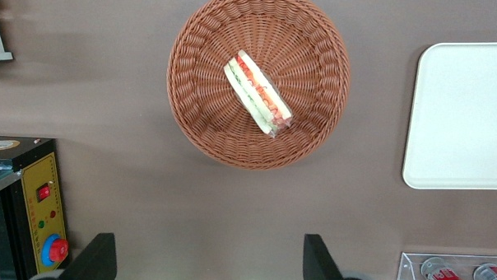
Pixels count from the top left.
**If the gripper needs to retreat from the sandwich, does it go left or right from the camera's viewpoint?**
left

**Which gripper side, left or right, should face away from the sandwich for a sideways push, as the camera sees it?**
left

